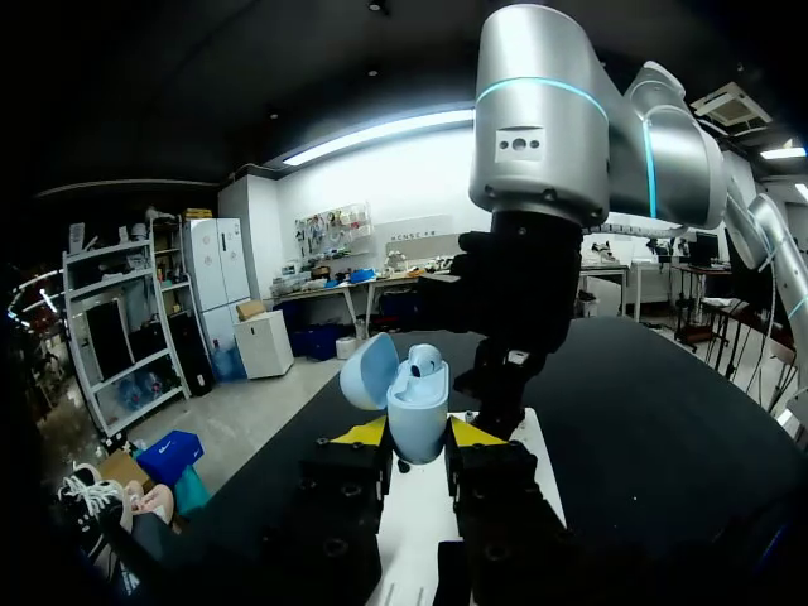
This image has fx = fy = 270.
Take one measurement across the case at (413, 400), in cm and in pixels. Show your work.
Actual size ~ 4.7 cm
Endpoints: (363, 344), (442, 431)
Size in pixels = sqrt((442 - 363)**2 + (431 - 344)**2) = 118 px
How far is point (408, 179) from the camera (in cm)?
292.8
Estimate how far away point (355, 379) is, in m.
0.10
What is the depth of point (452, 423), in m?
0.11
